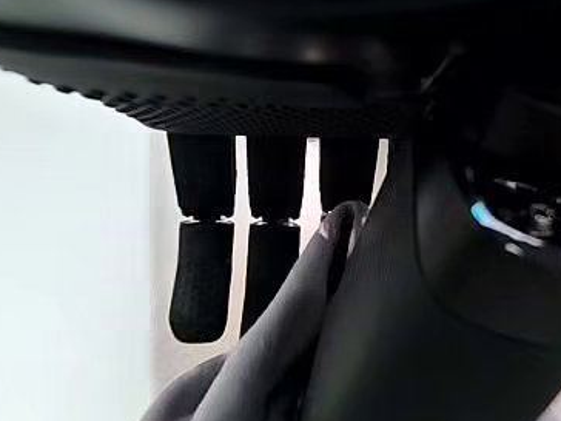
Is the surface at <312, 316> or the surface at <381, 210> the nearer one?
The surface at <381, 210>.
Say the depth of the surface at <336, 242>. (in inches) Round it. Spell it out.
Four inches.
From where the camera stands, is the surface at <433, 77> or the surface at <298, 142> closer?
The surface at <433, 77>.
The surface at <298, 142> is how far from the surface at <312, 316>? (in inches) Round it. Spell it out.
Two inches.
